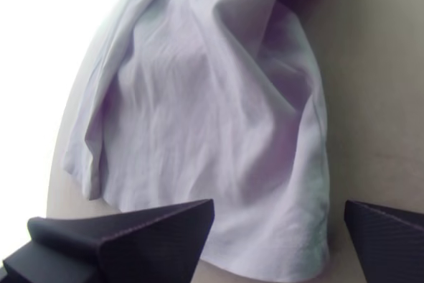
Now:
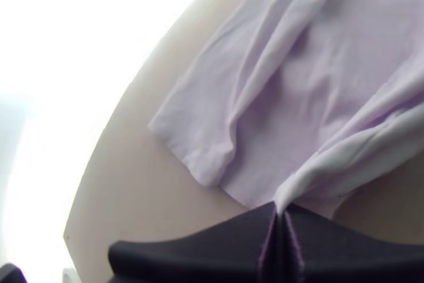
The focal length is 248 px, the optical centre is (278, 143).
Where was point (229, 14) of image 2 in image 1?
[105, 42]
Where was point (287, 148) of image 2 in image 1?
[129, 143]
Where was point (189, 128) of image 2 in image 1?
[83, 154]
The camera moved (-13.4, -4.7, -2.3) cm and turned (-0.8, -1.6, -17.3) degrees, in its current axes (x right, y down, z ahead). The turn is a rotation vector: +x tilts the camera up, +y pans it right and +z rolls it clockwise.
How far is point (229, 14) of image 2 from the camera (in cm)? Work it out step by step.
Match in image 1: (105, 42)
Lens distortion: too large to triangulate
Depth by eye ~ 32.7 cm
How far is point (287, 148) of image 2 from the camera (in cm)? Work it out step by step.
Match in image 1: (129, 143)
Lens distortion: too large to triangulate
Depth by eye ~ 22.7 cm
